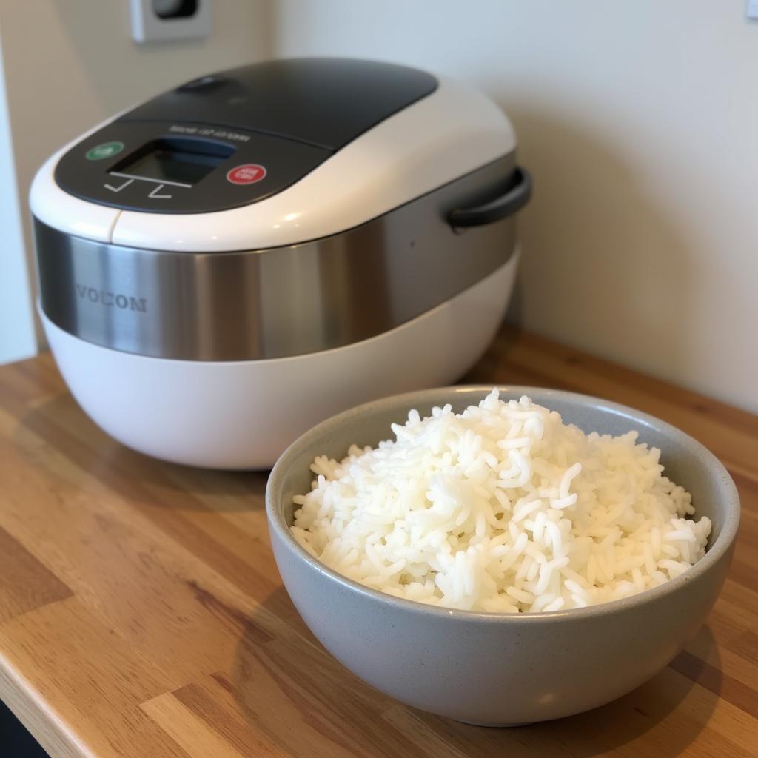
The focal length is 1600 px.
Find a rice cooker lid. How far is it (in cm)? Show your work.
Position in the image: (237, 133)
Opposite edges: (61, 185), (431, 75)
Apparent span = sqrt((431 - 61)^2 + (185 - 75)^2) = 386 px
Real span ≈ 20.8 cm
Depth = focal length * real span / apparent span = 1600 * 20.8 / 386 = 86.2 cm
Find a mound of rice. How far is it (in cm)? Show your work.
Position in the image: (501, 511)
Opposite edges: (294, 502), (707, 520)
Apparent span = sqrt((707 - 294)^2 + (520 - 502)^2) = 413 px
Real span ≈ 17.6 cm
Depth = focal length * real span / apparent span = 1600 * 17.6 / 413 = 68.2 cm
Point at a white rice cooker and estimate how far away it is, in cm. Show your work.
Position in the image: (274, 252)
Opposite edges: (46, 331), (516, 168)
Apparent span = sqrt((516 - 46)^2 + (331 - 168)^2) = 497 px
Real span ≈ 25.9 cm
Depth = focal length * real span / apparent span = 1600 * 25.9 / 497 = 83.4 cm
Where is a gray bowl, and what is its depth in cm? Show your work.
Position in the image: (501, 640)
Opposite edges: (285, 583), (717, 591)
Apparent span = sqrt((717 - 285)^2 + (591 - 583)^2) = 432 px
Real span ≈ 17.6 cm
Depth = focal length * real span / apparent span = 1600 * 17.6 / 432 = 65.2 cm
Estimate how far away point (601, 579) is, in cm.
66.5
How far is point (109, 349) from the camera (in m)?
0.822
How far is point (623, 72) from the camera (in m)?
0.943
